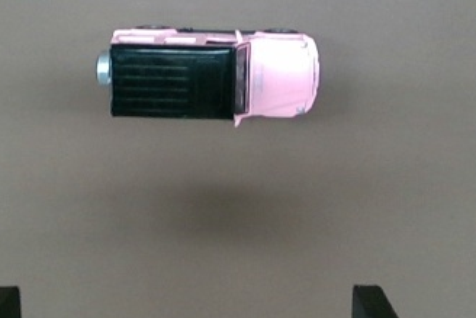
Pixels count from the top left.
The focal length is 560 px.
would 9.9 cm of forward travel leave the gripper short of the jeep at column 214, row 76

yes

To have my jaws aim straight at the jeep at column 214, row 76, which way in my camera view: up or down?

up

